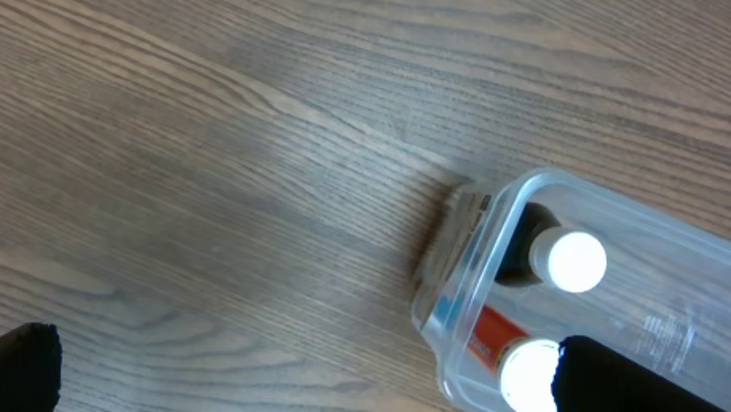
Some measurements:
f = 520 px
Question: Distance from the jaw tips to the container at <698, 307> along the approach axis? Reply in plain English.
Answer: Along the gripper's pointing direction, the container at <698, 307> lies ahead of the fingertips by 227 mm.

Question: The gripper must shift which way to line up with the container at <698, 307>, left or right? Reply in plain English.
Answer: To grasp the container at <698, 307>, the jaws have to slide right.

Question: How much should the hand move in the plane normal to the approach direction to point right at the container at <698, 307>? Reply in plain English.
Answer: In the gripper's frame, pointing the fingers straight at the container at <698, 307> calls for a shift of 291 mm to the right and 186 mm down.

